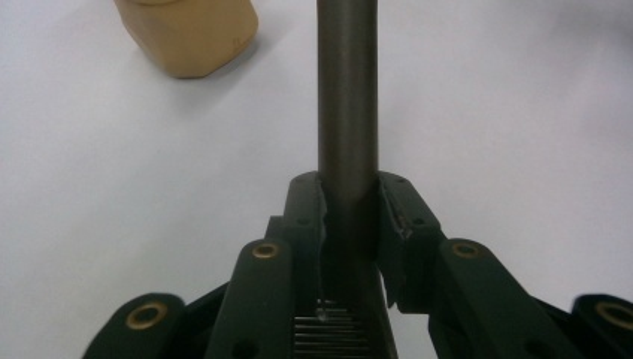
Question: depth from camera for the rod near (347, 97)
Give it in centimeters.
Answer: around 7.9 cm

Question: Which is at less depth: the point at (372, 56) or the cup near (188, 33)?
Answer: the point at (372, 56)

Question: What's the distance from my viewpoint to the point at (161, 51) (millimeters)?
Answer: around 195 mm

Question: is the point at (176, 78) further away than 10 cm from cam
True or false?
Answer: true

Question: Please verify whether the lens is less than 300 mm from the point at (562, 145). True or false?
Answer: true

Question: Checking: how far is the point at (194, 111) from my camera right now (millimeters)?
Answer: around 210 mm

